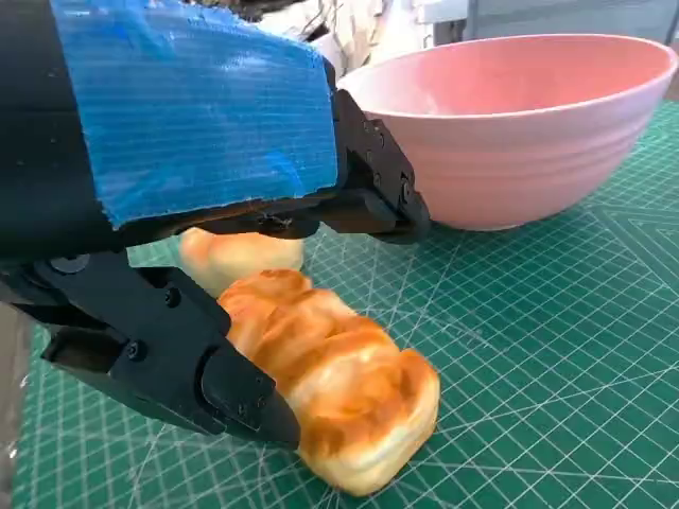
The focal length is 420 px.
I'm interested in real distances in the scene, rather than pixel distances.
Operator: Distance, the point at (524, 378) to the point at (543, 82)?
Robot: 243mm
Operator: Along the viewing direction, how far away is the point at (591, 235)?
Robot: 256mm
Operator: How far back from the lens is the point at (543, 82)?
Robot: 316mm
